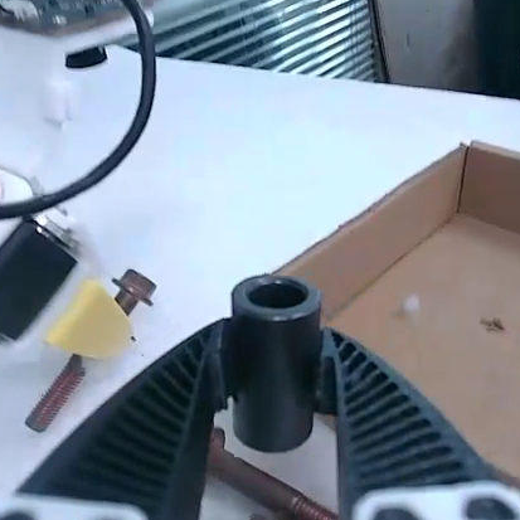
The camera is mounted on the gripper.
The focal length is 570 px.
What does the upright black sleeve at (275, 380) measure lengthwise (inches)?
1.5
I'm wondering whether the upright black sleeve at (275, 380) is less wide than 0.4 inches.
No.
What's the distance from my viewpoint to the upright black sleeve at (275, 380) (inches)?
4.7
